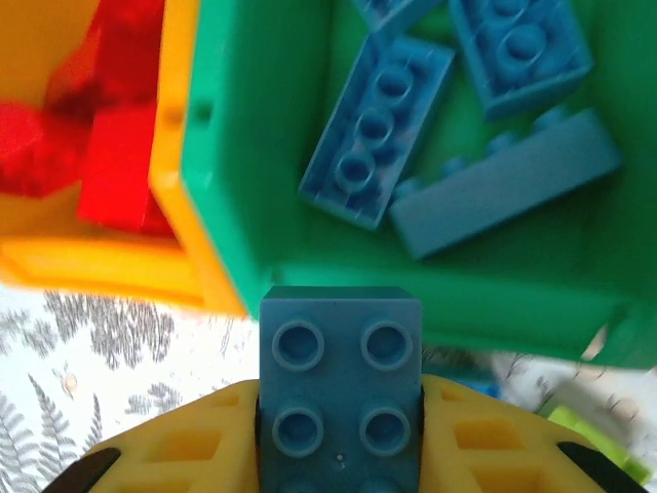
> What's nearer the camera in this picture, pixel [624, 455] or the green bin at [221, 154]?
a) the green bin at [221, 154]
b) pixel [624, 455]
a
> i need the depth for pixel [639, 131]
a) 162 mm
b) 103 mm
b
> What is the depth value of pixel [551, 214]?
a) 140 mm
b) 51 mm
c) 233 mm
d) 84 mm
a
> distance from camera to pixel [102, 106]?
a) 262 mm
b) 143 mm
c) 480 mm
b
> Say the depth of pixel [311, 85].
a) 149 mm
b) 539 mm
c) 1026 mm
d) 283 mm
a
